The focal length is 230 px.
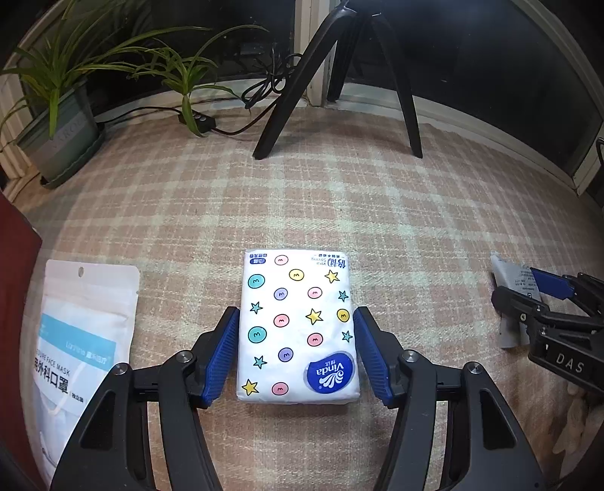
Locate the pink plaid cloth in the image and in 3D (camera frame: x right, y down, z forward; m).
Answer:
(340,204), at (0.032, -0.035, 0.170)

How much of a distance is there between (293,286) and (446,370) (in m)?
0.076

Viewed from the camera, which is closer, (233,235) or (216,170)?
(233,235)

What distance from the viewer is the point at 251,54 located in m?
0.235

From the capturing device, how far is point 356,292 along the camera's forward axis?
0.439 ft

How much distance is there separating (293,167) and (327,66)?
16.0 centimetres

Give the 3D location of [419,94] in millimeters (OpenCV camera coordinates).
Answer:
(198, -255, 275)

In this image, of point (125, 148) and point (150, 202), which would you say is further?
point (125, 148)

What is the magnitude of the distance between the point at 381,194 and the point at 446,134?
21.3 cm

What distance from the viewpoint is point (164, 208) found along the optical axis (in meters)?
0.164

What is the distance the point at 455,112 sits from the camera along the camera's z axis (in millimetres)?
276

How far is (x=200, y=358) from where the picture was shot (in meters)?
0.075

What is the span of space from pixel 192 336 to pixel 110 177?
215 mm

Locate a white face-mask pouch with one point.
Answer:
[81, 340]

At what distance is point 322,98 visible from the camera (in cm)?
25.6

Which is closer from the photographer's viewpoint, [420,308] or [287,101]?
[420,308]

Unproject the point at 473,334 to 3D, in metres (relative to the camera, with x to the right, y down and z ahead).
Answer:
(0.120, 0.056, 0.117)

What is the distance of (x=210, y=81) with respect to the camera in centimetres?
26.3

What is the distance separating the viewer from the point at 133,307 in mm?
108
